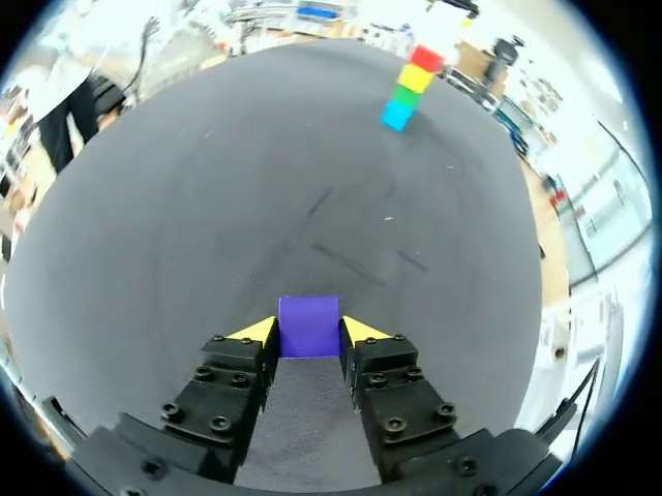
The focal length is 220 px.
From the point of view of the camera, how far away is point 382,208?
18.0 centimetres

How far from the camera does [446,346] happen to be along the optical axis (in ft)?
0.446

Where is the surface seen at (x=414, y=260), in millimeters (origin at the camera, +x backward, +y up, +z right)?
(-164, -16, 78)

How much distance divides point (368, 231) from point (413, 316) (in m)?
0.074

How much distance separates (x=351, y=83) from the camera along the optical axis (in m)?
0.295

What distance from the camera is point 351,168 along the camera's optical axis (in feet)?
0.638

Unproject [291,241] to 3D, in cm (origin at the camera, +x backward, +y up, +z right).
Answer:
(-15.2, 0.0, -1.8)

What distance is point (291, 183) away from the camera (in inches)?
6.85

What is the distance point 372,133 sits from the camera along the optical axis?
0.230 metres

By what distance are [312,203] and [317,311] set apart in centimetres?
9.1

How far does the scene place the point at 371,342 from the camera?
0.078 meters

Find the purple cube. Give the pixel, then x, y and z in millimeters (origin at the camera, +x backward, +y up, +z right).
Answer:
(307,321), at (-104, -40, -5)

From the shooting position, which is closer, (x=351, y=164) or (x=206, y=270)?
(x=206, y=270)

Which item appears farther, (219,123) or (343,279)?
(219,123)

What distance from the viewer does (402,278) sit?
0.155 meters

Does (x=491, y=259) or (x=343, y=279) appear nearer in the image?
(x=343, y=279)

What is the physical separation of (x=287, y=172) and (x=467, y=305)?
19.8 cm

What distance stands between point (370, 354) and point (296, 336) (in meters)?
0.044
